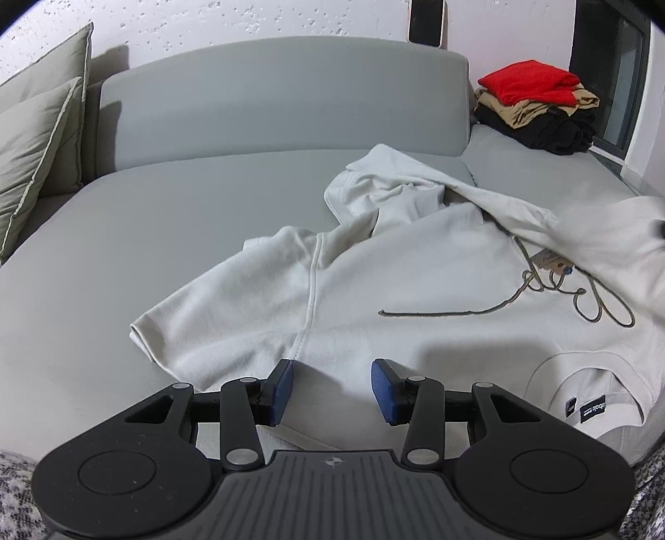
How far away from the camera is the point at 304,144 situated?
52.3 centimetres

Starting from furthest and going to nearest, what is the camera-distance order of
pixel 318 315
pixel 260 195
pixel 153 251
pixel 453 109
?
pixel 453 109
pixel 260 195
pixel 153 251
pixel 318 315

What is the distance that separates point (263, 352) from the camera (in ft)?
0.51

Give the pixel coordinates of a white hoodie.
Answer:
(395, 283)

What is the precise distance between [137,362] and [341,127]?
50.7cm

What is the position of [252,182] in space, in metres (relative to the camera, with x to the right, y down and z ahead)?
(-0.119, -0.155, 0.404)

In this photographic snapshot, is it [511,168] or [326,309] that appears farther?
[511,168]

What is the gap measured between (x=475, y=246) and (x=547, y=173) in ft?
0.78

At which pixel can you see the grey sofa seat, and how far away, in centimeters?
(146,233), 31.0 centimeters

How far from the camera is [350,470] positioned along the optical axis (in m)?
0.06

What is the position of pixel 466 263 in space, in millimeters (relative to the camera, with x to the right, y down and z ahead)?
(114, -25, 255)

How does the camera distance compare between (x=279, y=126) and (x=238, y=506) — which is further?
(x=279, y=126)

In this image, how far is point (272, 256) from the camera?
20.1cm

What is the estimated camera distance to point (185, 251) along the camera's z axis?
0.28 metres

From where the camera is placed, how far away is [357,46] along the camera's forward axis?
44.9cm

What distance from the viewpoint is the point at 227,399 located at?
0.09 m

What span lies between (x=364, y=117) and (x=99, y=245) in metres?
0.48

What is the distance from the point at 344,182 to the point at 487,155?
27.5cm

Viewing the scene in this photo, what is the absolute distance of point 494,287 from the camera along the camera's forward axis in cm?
23.2
